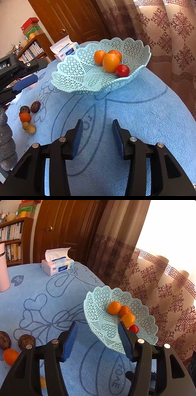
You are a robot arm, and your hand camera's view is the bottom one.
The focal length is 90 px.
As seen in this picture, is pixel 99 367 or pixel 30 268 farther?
pixel 30 268

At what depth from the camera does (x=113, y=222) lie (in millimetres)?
639

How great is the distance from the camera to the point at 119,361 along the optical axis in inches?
6.50

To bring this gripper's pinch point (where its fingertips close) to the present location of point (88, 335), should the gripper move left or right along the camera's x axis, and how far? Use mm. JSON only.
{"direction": "left", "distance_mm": 21}

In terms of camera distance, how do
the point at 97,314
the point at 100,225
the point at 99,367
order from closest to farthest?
the point at 99,367 < the point at 97,314 < the point at 100,225

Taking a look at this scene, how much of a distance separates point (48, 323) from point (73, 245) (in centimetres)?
114.7

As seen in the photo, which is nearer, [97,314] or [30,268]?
[97,314]

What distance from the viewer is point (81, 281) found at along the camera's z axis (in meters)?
0.35

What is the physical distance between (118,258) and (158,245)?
0.43m

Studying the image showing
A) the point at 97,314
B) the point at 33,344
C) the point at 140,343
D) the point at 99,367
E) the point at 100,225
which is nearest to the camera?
the point at 140,343

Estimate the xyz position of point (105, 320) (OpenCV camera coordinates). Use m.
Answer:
(0.021, 0.061, 0.244)

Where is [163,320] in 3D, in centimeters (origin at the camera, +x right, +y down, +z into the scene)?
(38.9, 13.0, 44.2)

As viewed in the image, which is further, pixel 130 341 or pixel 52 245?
pixel 52 245

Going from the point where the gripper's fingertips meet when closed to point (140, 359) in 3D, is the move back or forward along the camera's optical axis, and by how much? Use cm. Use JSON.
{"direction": "back", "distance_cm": 7.8}

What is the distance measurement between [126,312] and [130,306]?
5.3cm

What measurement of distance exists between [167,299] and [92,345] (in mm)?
531

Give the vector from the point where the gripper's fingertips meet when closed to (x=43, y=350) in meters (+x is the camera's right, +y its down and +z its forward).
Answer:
(-0.049, 0.010, -0.067)

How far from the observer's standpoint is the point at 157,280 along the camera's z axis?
1.781 feet

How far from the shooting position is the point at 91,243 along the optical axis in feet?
3.59

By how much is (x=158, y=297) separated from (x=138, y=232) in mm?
580

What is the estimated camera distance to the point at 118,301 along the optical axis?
0.30 meters

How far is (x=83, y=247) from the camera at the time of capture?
110.2 centimetres

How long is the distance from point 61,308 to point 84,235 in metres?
1.13

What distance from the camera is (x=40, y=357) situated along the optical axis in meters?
0.06

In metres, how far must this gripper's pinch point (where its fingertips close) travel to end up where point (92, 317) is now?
0.09

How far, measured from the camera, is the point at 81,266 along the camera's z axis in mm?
461

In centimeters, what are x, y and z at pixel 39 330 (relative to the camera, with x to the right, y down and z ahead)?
(-13.0, 7.3, 16.7)
